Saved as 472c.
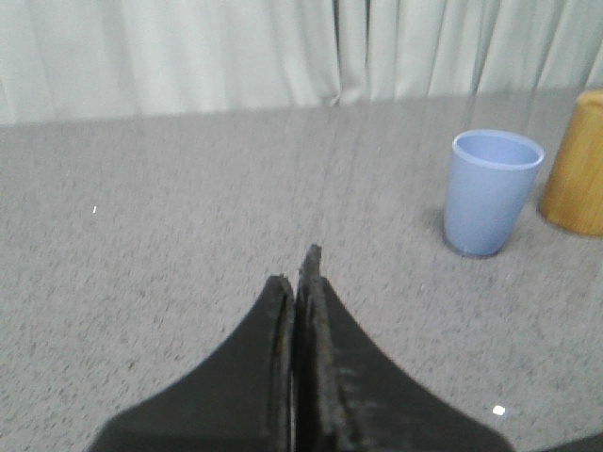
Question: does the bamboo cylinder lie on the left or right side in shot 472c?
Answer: Right.

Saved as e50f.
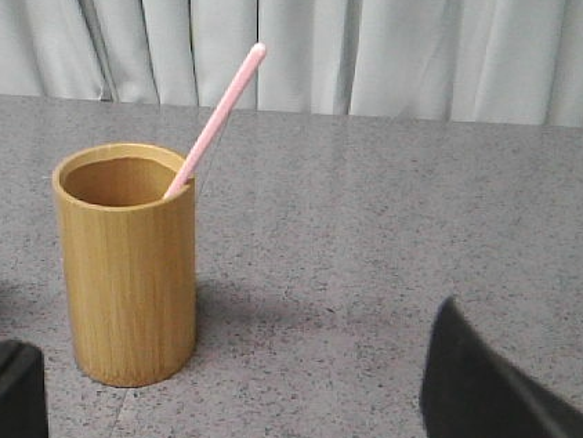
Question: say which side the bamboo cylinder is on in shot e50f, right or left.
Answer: Left.

